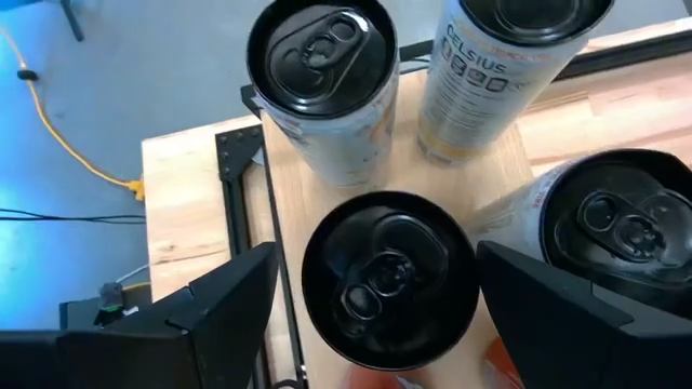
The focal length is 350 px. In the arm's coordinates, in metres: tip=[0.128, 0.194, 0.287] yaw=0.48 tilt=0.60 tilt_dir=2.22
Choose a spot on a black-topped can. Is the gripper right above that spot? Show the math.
Black-topped can: pixel (390, 275)
Going straight down, the gripper lands at: (380, 258)
Error right in the picture: about 0.004 m
Error up in the picture: about -0.005 m
Picture right, in the arm's axes = (cos(yaw), sin(yaw)) = (cos(0.48), sin(0.48)) = (0.887, 0.462)
Picture up, in the arm's axes = (-sin(yaw), cos(yaw)) = (-0.462, 0.887)
Move = error right * picture right + error up * picture up = 0.004 * (0.887, 0.462) + (-0.005) * (-0.462, 0.887) = (0.006, -0.003) m
Goal = tip + move = (0.128, 0.194) + (0.006, -0.003) = (0.134, 0.191) m
Length of the move = sqrt(0.006^2 + (-0.003)^2) = 0.007 m
Lined up (within 0.02 m)? 0.007 < 0.02, so yes
